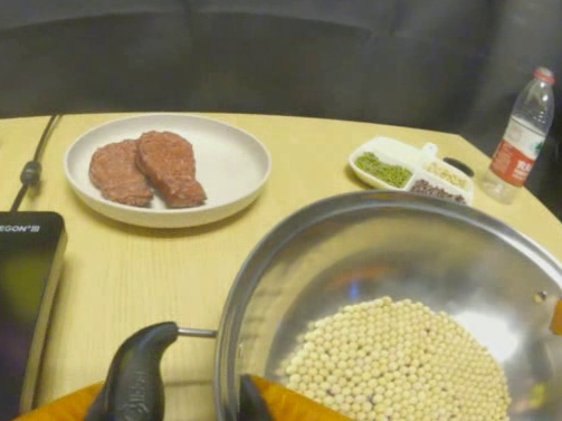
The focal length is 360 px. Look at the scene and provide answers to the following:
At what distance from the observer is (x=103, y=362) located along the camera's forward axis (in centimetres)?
18.1

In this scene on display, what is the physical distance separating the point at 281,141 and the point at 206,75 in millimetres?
172

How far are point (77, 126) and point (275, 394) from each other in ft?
1.572

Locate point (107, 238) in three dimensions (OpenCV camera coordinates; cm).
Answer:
(-14.2, 2.7, 27.0)

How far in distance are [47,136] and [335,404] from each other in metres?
0.479

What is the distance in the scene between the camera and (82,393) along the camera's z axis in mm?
107

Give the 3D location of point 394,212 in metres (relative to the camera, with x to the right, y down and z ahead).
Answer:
(0.083, 0.002, 0.249)

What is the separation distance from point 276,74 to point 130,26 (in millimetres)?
245

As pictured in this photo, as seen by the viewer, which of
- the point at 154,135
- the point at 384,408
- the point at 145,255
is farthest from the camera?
the point at 154,135

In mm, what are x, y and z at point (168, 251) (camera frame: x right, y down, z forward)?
(-90, 38, 275)

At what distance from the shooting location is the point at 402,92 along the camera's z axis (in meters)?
0.643

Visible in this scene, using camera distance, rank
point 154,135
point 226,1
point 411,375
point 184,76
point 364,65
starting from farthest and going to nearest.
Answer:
point 364,65
point 184,76
point 226,1
point 154,135
point 411,375

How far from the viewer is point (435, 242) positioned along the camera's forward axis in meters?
0.263

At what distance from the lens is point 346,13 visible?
1.670ft

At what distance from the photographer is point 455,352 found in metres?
0.228

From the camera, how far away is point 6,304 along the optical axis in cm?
13.7

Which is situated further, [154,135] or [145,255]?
[154,135]

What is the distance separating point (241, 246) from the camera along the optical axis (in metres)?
0.299

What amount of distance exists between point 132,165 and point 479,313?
1.192 feet

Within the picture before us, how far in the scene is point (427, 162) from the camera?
483 mm

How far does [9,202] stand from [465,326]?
43.5 centimetres

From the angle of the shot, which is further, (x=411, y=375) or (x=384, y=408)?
(x=411, y=375)

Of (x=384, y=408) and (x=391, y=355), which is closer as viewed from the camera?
(x=384, y=408)
